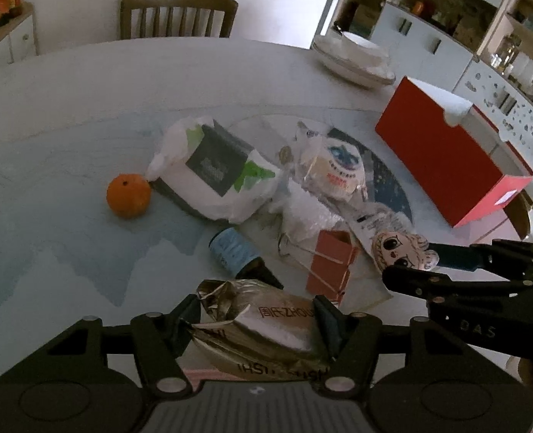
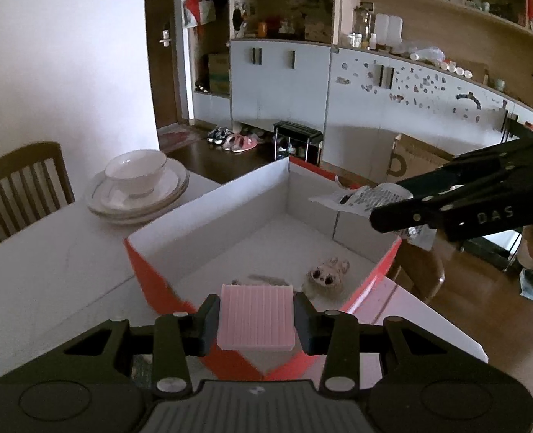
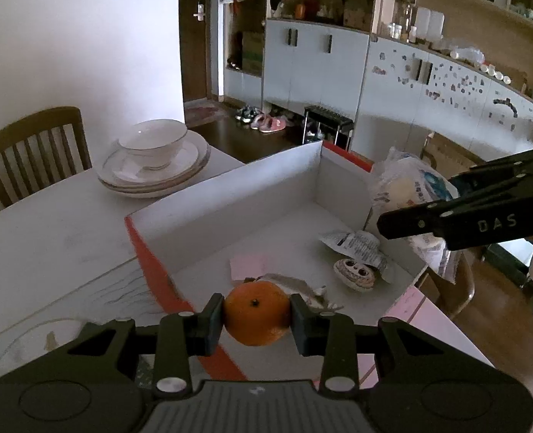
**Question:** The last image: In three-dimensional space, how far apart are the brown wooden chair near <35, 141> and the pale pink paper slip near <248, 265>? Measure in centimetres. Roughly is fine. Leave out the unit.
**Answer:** 103

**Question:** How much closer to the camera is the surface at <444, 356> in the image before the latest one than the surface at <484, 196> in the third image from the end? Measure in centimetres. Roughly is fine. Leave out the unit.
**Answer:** 22

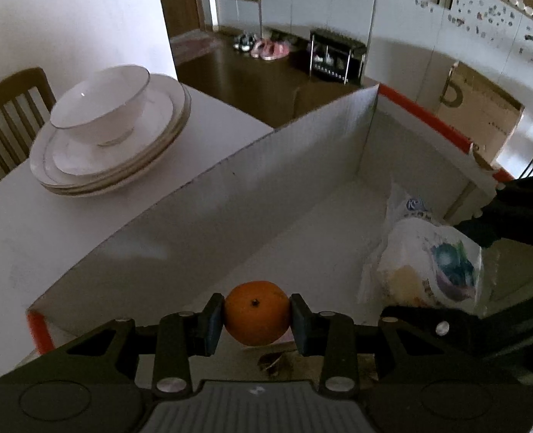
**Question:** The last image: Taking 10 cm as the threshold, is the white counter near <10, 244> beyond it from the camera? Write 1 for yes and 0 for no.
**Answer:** 1

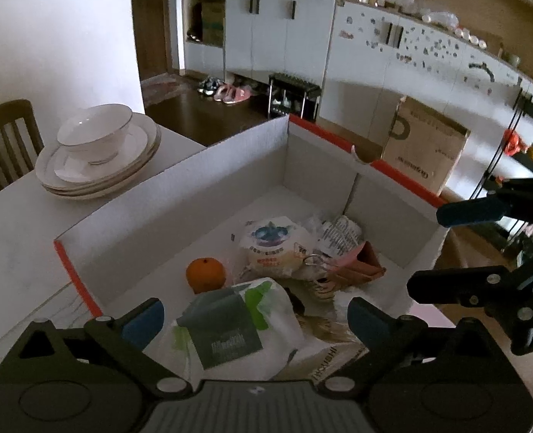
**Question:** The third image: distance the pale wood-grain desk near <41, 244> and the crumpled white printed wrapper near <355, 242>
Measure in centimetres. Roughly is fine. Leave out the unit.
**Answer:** 46

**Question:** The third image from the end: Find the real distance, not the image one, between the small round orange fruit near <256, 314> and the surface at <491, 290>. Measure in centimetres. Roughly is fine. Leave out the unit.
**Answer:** 176

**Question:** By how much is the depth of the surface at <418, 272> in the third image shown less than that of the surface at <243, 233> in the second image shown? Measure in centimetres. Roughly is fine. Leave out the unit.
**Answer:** 10

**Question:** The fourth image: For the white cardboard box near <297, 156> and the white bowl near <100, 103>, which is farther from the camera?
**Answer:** white bowl

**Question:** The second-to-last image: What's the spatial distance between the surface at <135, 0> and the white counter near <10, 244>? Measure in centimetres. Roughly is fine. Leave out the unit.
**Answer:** 95

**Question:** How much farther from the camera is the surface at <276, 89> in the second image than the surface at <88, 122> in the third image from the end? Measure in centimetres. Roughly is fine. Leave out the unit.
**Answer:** 118

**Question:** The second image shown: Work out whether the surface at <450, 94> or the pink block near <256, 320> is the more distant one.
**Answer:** surface at <450, 94>

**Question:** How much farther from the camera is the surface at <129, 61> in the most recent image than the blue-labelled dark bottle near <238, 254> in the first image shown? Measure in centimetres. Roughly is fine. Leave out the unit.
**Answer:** 78

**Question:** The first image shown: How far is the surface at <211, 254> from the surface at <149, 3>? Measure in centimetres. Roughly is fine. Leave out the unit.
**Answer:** 108

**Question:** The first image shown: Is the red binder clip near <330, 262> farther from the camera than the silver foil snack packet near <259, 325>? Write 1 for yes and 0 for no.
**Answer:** 1

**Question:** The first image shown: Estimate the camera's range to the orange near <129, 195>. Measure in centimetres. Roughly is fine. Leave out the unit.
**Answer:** 20

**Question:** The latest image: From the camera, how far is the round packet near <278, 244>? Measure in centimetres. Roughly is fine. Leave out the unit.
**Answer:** 25

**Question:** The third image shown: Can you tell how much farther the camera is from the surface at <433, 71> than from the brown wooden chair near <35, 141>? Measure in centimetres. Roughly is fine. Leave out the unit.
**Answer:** 53

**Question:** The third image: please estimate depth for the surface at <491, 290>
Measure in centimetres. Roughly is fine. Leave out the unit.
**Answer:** 125

